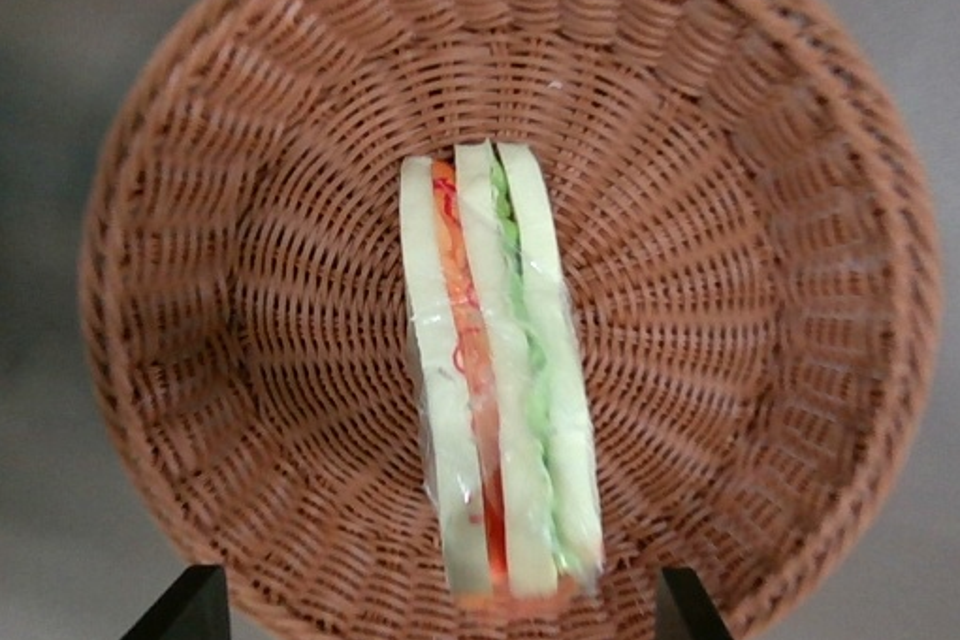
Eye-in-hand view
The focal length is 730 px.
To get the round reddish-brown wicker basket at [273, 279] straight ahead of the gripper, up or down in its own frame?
up
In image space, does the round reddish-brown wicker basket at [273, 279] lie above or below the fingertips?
above
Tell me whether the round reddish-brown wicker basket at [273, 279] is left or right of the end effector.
left
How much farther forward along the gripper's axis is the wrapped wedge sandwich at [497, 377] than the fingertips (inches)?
2 in
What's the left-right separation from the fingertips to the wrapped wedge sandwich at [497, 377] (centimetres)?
right by 1 cm
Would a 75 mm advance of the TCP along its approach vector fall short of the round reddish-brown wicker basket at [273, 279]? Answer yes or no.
yes
